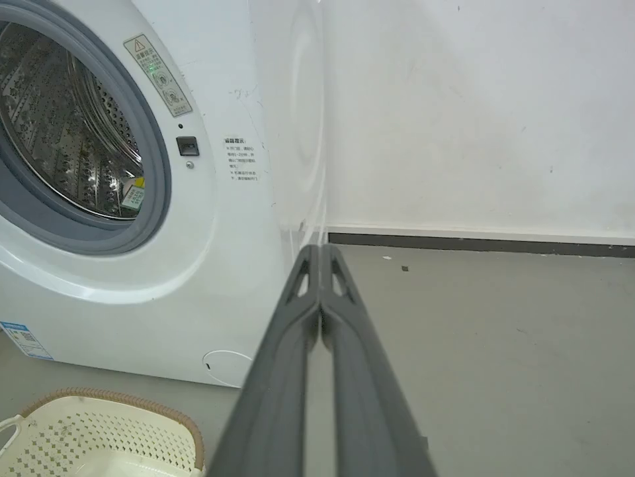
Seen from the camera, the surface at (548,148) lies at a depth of 30 inches.
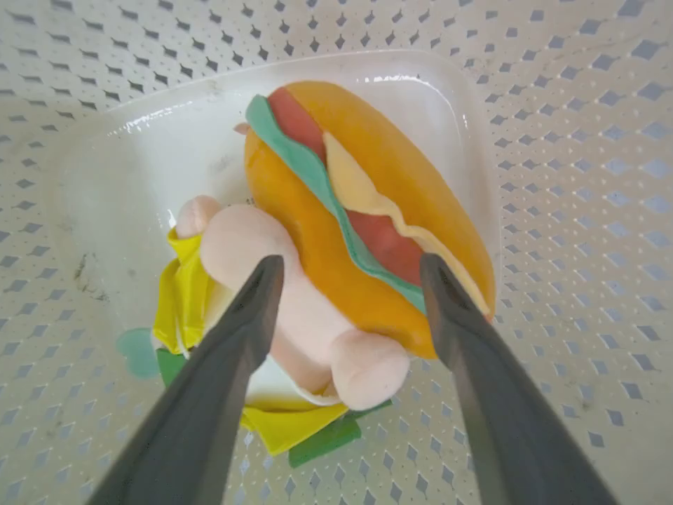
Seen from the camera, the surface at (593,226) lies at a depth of 5 inches.
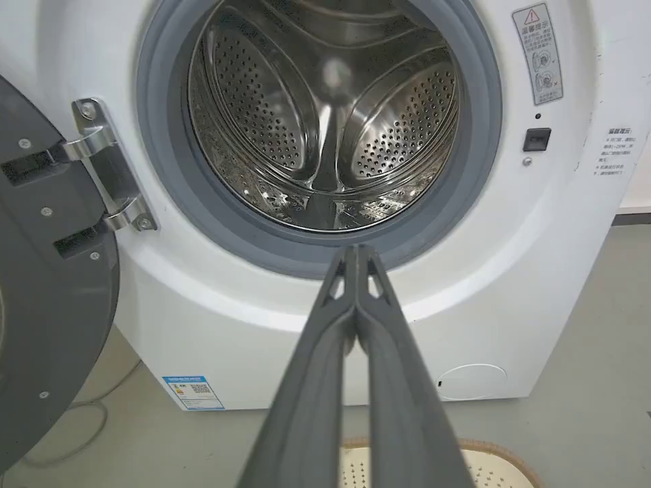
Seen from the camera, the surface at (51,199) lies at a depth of 12 inches.
